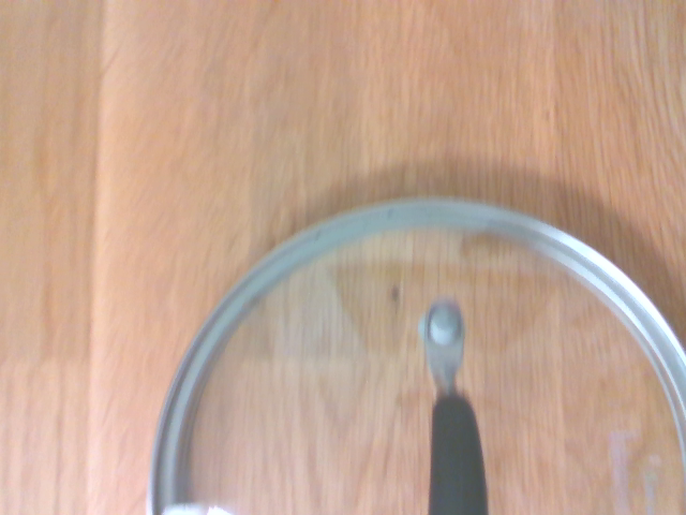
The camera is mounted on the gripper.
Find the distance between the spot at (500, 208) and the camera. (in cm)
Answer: It's roughly 20.4 centimeters from the lens.
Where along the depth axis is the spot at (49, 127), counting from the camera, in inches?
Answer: The camera is 8.7 inches from the spot at (49, 127).
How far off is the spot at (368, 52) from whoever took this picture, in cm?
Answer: Around 22.0 centimeters.
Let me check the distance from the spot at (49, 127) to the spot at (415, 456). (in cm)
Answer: Estimated: 16.4 centimeters.
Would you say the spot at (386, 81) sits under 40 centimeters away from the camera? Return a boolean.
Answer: True
